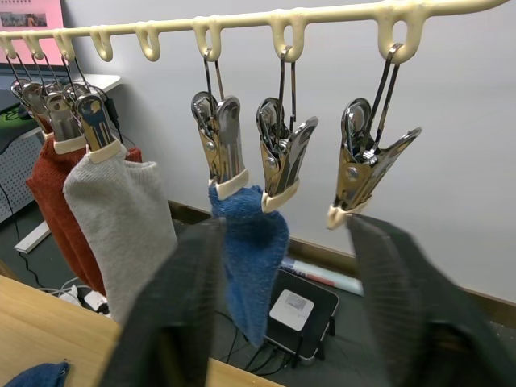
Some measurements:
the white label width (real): 106 mm
